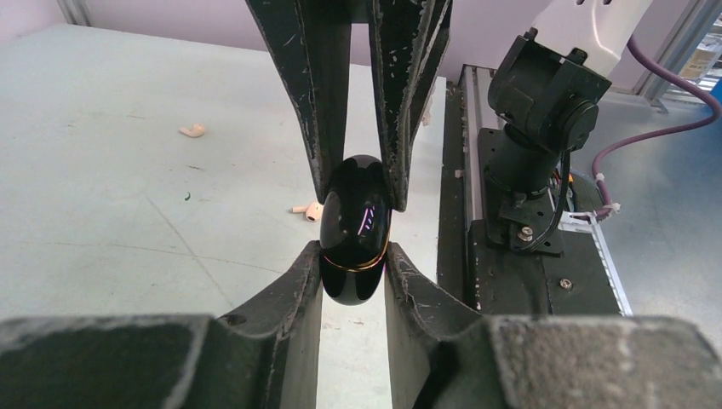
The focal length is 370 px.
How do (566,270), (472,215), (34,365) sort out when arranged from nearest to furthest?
(34,365) → (566,270) → (472,215)

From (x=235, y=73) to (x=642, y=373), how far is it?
61.6 centimetres

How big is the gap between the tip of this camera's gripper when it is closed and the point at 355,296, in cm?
2.6

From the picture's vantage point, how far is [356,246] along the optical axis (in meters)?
0.12

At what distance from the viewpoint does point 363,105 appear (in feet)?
1.71

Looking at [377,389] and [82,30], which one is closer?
[377,389]

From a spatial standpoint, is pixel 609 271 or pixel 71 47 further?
pixel 71 47

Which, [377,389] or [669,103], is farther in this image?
[669,103]

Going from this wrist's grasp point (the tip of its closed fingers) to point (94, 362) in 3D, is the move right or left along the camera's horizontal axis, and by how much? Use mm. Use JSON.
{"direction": "left", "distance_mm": 21}

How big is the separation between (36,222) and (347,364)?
0.31m

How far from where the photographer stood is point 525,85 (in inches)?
12.09

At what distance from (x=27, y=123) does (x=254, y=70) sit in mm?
294

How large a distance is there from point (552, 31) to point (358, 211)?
0.873ft

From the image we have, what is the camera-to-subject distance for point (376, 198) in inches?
5.14

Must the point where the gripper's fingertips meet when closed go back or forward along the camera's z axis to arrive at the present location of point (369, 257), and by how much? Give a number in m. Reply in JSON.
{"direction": "back", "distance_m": 0.030}

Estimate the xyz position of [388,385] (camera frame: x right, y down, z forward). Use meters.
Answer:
(0.017, 0.124, 0.250)

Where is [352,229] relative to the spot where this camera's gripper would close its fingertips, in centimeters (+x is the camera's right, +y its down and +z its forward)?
(-0.1, -1.0, -2.9)

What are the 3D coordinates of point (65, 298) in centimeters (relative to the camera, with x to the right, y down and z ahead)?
(-22.9, 7.2, 27.8)

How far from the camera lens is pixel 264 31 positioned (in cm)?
10.6

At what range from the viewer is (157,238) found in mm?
326

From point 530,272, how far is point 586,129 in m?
0.13

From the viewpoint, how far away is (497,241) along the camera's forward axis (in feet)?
1.11

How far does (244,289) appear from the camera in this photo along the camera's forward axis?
296mm

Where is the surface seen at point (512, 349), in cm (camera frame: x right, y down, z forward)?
(1.5, 1.5, 3.7)

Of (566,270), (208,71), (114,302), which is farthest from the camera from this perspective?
(208,71)

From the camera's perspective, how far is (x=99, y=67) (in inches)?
21.66

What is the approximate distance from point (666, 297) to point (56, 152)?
2.055ft
